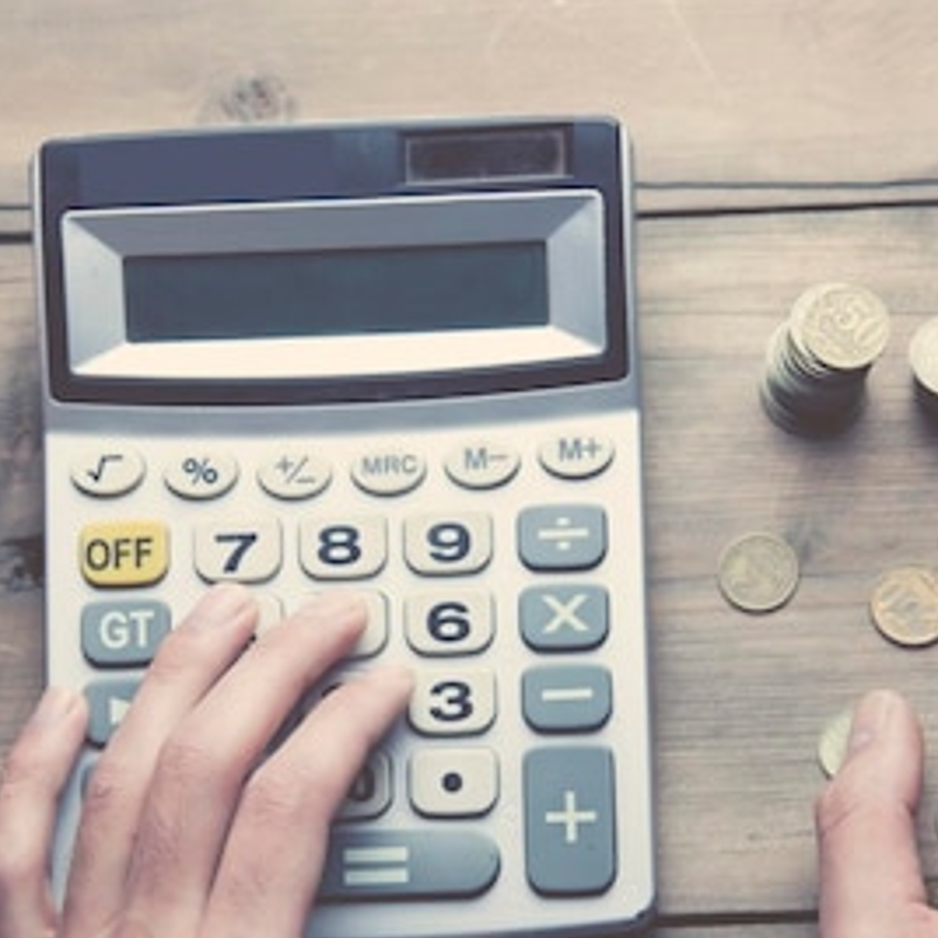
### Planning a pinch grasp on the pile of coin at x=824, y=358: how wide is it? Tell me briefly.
To fit around the pile of coin at x=824, y=358, the fingers should spread 2.4 centimetres.

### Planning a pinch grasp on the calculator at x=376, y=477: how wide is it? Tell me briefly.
To fit around the calculator at x=376, y=477, the fingers should spread 15.9 centimetres.

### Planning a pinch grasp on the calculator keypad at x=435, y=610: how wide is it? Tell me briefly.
To fit around the calculator keypad at x=435, y=610, the fingers should spread 13.8 centimetres.

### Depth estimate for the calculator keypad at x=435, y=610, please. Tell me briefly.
The calculator keypad at x=435, y=610 has a depth from the camera of 81.5 centimetres.

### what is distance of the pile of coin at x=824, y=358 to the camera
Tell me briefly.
The depth of the pile of coin at x=824, y=358 is 82.2 centimetres.

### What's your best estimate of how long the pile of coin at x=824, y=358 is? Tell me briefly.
A ruler laid along the pile of coin at x=824, y=358 would read about 3.9 centimetres.

